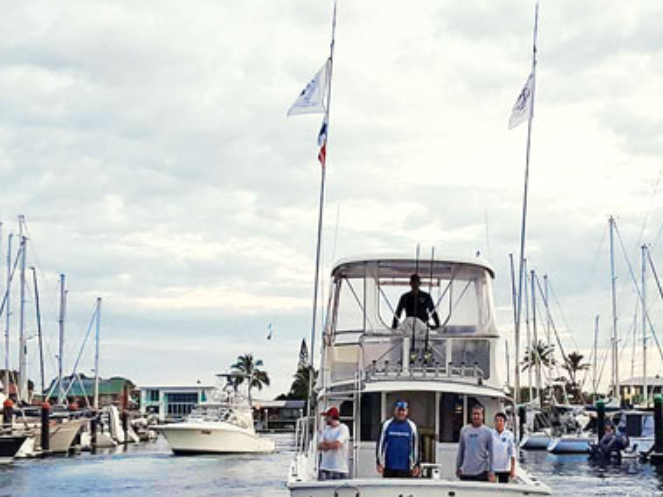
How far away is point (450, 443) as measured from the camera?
1971cm

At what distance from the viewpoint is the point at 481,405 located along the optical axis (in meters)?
20.1

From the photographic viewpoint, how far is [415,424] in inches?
784

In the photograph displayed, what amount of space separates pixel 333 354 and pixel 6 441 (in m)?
41.2

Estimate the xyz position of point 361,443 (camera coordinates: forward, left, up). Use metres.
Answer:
(19.69, -0.47, -3.08)

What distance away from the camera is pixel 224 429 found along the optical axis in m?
69.4

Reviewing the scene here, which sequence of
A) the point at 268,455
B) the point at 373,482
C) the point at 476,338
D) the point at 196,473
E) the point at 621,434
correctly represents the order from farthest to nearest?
the point at 268,455 > the point at 621,434 > the point at 196,473 > the point at 476,338 > the point at 373,482

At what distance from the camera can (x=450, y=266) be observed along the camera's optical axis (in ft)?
71.5

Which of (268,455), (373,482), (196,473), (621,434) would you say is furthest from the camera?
(268,455)

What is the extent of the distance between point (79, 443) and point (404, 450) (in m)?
63.5

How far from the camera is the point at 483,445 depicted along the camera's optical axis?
56.7ft

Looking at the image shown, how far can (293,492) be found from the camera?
1739cm

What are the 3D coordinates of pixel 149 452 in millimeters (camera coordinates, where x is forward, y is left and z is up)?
(75234, 10856, -12210)

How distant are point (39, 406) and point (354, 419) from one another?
60.5 metres

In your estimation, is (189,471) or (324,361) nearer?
(324,361)

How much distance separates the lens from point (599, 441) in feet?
205

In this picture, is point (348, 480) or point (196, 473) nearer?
point (348, 480)

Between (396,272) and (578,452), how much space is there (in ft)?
166

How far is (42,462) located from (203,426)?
11893mm

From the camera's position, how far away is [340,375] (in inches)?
834

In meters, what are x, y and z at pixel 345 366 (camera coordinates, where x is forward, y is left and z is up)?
(21.35, -0.24, -2.02)

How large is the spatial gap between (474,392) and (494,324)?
2.10 m

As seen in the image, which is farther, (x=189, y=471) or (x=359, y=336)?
(x=189, y=471)
